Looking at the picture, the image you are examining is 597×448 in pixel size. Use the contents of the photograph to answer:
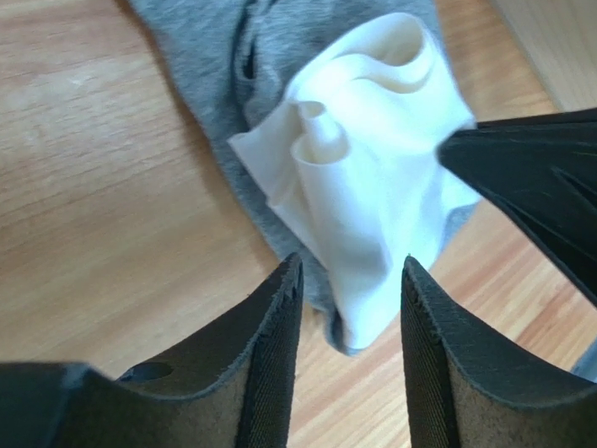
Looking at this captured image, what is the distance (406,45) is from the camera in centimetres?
14.5

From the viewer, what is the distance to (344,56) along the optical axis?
0.470 ft

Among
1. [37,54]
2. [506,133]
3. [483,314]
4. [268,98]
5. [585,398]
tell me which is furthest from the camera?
[483,314]

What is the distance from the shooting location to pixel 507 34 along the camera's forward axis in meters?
0.229

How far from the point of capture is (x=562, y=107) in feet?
0.876

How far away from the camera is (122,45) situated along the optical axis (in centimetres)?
13.2

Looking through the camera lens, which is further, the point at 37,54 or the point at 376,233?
the point at 376,233

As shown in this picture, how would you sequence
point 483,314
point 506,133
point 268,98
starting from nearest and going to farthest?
point 268,98 → point 506,133 → point 483,314

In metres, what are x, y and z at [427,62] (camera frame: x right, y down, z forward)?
(0.035, -0.044, 0.144)

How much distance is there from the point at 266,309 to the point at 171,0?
0.075m

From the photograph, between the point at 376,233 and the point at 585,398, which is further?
the point at 376,233

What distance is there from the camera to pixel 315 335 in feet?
0.636

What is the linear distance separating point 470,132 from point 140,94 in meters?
0.100

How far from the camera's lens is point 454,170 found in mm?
177

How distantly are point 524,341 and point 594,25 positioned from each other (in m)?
0.177

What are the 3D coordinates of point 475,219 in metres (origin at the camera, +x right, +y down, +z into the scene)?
(0.081, -0.002, 0.243)

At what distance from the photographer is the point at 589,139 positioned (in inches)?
5.80

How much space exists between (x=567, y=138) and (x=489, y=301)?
13.2 centimetres

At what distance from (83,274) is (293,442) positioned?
0.101m

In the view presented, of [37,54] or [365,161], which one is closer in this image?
[37,54]

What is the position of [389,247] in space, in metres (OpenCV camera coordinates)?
(0.027, 0.007, 0.162)

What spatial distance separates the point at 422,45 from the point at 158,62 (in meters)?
0.068

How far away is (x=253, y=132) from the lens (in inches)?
5.63
